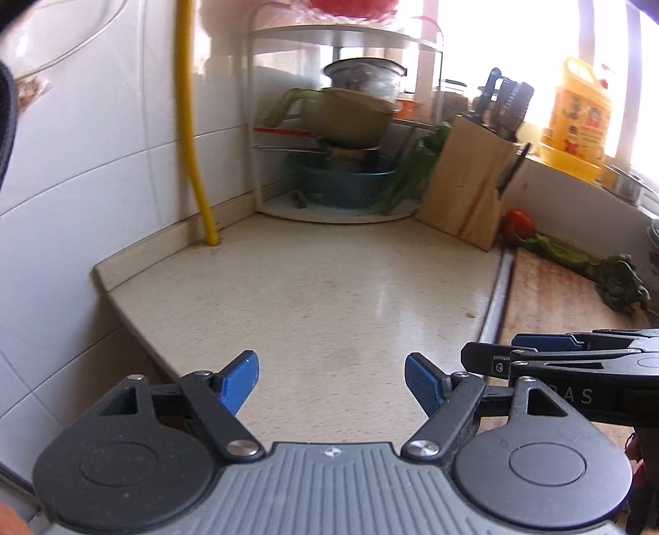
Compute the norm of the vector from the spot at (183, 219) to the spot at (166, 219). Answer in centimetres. around 3.1 cm
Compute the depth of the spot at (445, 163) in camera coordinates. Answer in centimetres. around 46.5 cm
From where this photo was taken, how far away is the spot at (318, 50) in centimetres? around 49.9 cm
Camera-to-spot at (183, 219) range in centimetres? around 44.0 cm
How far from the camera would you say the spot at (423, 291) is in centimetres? around 38.5 cm
